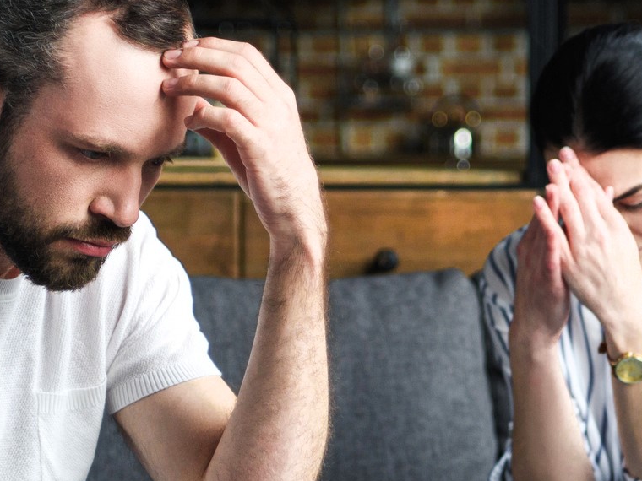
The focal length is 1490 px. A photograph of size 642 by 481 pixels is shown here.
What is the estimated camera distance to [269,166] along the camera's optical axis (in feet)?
4.00

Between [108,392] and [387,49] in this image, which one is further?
[387,49]

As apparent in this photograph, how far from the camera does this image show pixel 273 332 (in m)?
1.25

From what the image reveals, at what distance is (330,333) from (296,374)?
0.66m

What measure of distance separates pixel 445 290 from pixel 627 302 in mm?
501

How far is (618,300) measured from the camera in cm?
157

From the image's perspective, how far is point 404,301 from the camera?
202cm

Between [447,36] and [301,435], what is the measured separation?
13.4ft

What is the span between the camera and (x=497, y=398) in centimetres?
203

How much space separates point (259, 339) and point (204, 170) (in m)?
1.34

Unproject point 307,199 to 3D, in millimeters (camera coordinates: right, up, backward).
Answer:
(-11, 34, -1253)

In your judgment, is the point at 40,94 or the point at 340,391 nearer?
the point at 40,94

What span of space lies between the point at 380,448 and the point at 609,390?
0.33m

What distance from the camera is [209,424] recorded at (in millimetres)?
1332

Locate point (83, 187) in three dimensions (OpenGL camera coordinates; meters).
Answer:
(-0.19, 0.04, -1.19)

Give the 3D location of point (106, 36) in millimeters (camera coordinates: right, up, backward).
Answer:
(-165, 156, -1173)

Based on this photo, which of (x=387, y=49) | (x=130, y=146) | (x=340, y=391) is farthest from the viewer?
(x=387, y=49)

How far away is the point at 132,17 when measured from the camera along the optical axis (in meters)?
1.18

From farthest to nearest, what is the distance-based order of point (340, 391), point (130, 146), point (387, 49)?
point (387, 49) > point (340, 391) > point (130, 146)

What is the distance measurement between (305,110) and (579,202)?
368cm

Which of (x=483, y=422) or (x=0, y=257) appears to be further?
(x=483, y=422)

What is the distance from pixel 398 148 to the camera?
5230 mm

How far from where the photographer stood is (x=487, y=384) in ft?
6.62
